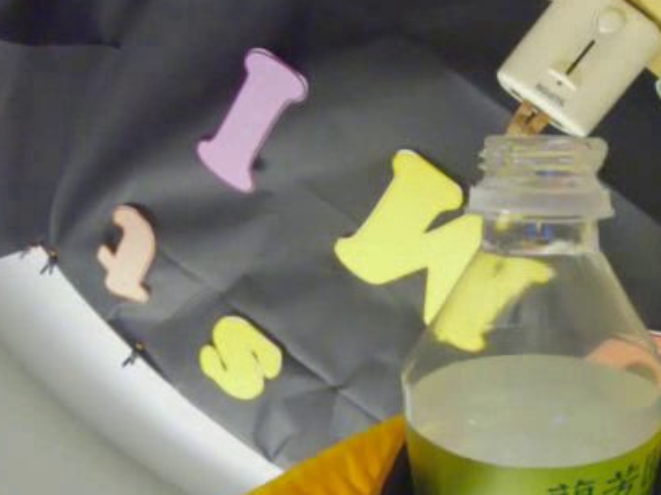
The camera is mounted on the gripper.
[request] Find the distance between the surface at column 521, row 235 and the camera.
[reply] 8.8 cm
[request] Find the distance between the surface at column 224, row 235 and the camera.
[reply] 112.3 cm
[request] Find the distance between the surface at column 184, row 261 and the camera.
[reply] 120.6 cm
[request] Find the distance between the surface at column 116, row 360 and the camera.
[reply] 157.8 cm
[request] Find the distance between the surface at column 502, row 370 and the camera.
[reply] 8.4 cm
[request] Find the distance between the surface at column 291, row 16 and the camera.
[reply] 87.7 cm
